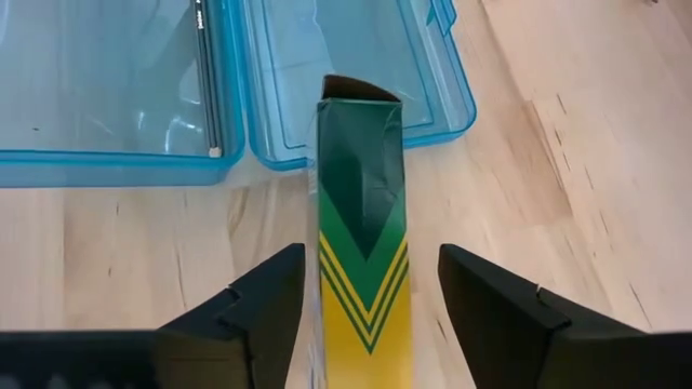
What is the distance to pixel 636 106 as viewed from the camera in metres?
0.206

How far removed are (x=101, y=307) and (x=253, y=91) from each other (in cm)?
14.6

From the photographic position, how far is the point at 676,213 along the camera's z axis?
18.9 cm

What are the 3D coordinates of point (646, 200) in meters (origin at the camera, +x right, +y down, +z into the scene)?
(0.167, 0.002, 0.191)

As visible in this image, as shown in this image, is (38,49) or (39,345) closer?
(39,345)

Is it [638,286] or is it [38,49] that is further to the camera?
[38,49]

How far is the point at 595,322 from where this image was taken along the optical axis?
6.1 centimetres

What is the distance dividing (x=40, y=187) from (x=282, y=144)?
5.59 inches

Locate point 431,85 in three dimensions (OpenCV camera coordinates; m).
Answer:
(0.054, -0.067, 0.212)

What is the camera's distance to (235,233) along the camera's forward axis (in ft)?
0.626

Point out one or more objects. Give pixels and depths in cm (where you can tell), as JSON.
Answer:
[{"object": "crayon box", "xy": [363, 232], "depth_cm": 9.4}, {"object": "blue case", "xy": [358, 72]}]

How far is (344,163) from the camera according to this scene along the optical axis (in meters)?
0.097

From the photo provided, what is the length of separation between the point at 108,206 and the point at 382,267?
0.177 meters

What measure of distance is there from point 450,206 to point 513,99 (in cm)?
7.9

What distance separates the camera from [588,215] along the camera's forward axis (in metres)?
0.189

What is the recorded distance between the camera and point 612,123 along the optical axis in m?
0.204

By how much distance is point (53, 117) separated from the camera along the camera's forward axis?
0.214m

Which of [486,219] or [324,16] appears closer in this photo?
[486,219]
